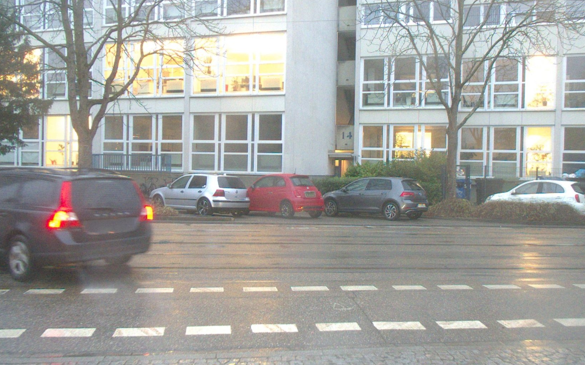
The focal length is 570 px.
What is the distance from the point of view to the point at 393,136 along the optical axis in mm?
32993

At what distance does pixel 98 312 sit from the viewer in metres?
6.78

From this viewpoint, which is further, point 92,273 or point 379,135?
point 379,135

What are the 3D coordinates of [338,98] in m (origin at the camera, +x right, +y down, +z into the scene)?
(3.00, -5.17, 37.11)

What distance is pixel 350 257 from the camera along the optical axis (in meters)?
10.9

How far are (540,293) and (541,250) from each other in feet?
15.0

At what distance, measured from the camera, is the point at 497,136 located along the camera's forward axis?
37196 millimetres

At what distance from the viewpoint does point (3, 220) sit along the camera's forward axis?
855cm

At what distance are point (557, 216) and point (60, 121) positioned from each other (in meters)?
27.2

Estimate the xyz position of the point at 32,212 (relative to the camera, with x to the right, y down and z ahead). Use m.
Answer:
(-3.46, 0.38, 7.70)

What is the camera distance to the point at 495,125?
1282 inches

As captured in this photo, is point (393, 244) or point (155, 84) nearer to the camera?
point (393, 244)

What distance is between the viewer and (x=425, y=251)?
1180 centimetres

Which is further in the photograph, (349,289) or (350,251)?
(350,251)

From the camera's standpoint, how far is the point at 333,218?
2071 cm

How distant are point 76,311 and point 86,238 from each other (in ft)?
3.81

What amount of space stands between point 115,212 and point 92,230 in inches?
16.7

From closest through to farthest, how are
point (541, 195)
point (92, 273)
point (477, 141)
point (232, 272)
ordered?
point (92, 273) → point (232, 272) → point (541, 195) → point (477, 141)

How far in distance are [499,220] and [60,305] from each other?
628 inches

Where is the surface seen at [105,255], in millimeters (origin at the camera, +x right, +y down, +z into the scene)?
(-2552, 949, 7863)

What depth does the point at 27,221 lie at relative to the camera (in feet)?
25.6

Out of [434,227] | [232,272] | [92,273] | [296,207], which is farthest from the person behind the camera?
[296,207]

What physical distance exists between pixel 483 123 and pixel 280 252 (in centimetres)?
2463
